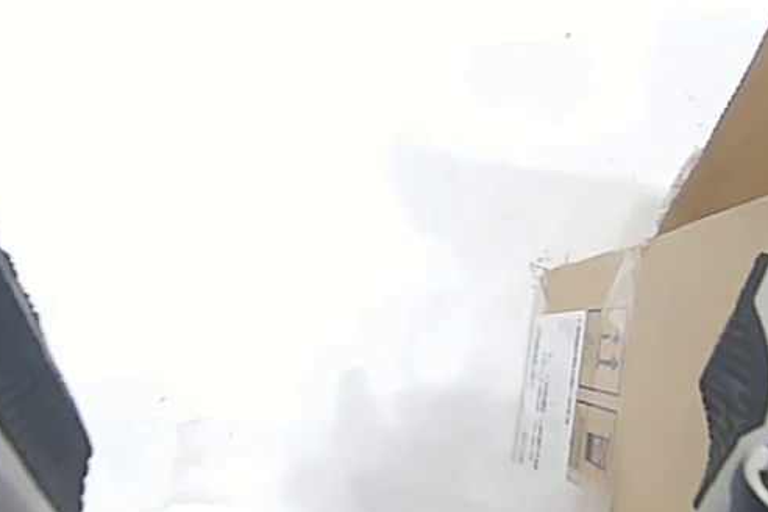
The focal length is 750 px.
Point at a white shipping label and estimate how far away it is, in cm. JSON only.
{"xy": [558, 331], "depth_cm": 36.8}
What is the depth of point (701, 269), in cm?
22.0
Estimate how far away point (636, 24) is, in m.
0.442
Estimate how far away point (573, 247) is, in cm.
42.5
